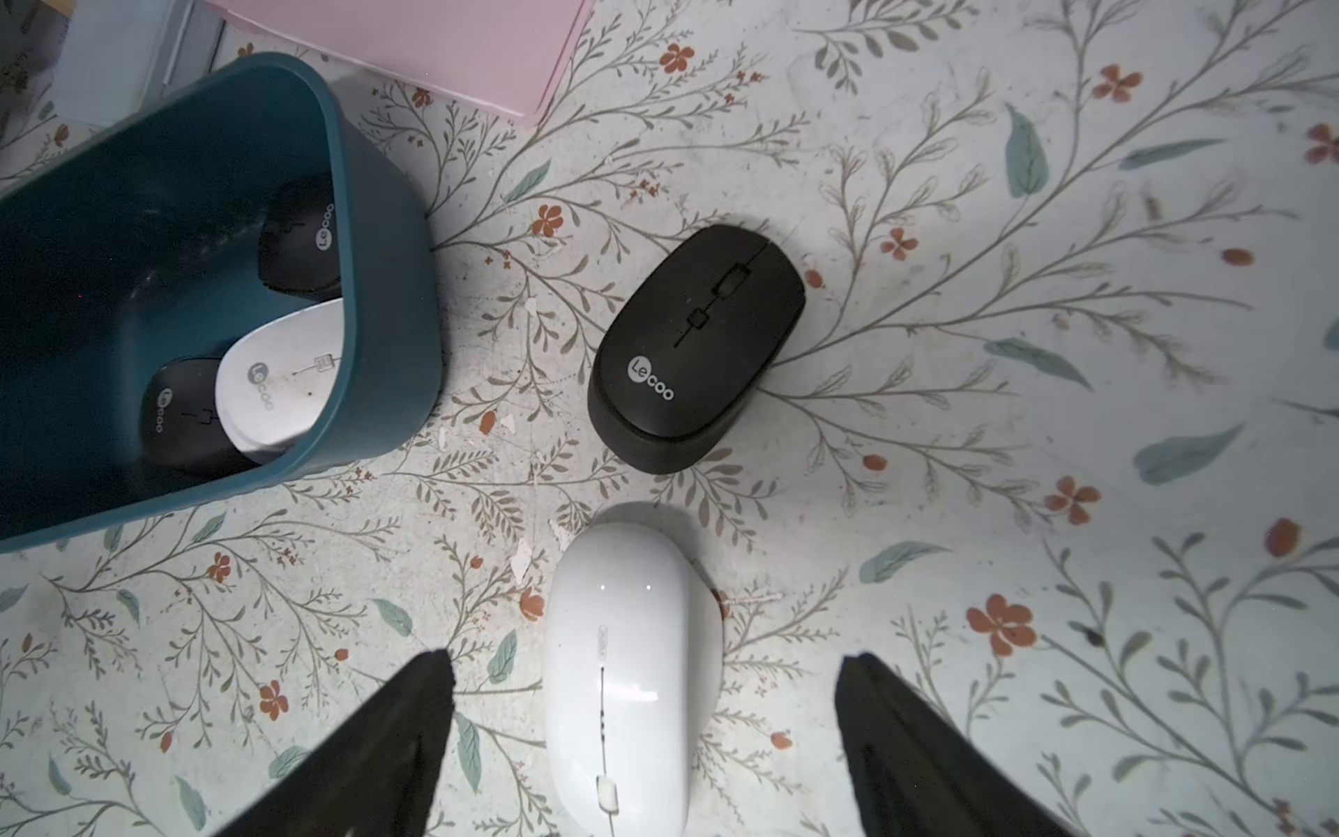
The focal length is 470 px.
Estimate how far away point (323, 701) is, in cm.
23.2
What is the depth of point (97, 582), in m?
0.281
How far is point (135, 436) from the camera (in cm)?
27.0
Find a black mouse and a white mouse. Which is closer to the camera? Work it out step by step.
Black mouse: pixel (694, 338), depth: about 17.1 cm
White mouse: pixel (281, 367), depth: about 20.3 cm
Compare the depths: 17.1 < 20.3
Closer to the camera: black mouse
